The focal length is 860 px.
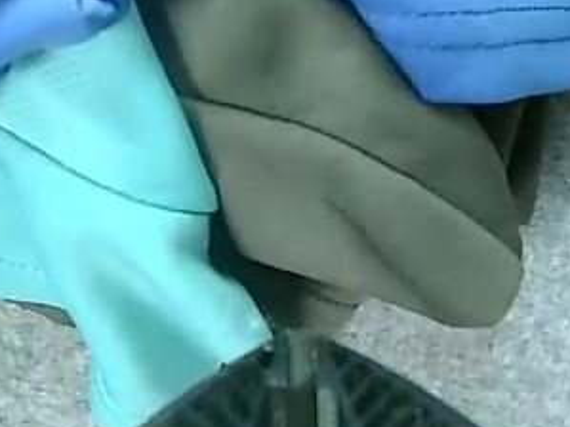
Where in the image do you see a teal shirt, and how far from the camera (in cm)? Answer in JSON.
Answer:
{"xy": [82, 212], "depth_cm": 15.1}

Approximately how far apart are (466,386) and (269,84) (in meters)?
0.111

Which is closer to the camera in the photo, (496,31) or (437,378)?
(496,31)

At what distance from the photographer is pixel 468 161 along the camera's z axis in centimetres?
15.4

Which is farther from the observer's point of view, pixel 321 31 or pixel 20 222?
pixel 20 222

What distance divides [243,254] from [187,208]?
2.7cm

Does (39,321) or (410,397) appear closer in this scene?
(410,397)

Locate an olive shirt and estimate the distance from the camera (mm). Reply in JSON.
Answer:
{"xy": [328, 155], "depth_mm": 153}

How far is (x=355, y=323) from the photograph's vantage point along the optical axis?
22.0 centimetres

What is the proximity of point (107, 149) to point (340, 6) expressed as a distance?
0.044 meters

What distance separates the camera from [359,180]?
15.5 cm

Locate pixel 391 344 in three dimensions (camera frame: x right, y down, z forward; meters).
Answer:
(0.027, 0.034, 0.220)

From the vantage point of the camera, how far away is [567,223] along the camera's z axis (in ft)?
0.675

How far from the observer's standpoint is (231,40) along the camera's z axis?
0.141 m

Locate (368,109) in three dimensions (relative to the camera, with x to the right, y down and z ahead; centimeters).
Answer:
(1.4, -1.8, 14.8)

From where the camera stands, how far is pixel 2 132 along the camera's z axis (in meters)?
0.149

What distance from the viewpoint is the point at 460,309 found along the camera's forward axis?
0.165 meters

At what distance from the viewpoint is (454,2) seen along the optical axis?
141 mm

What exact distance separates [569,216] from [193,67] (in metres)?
0.107
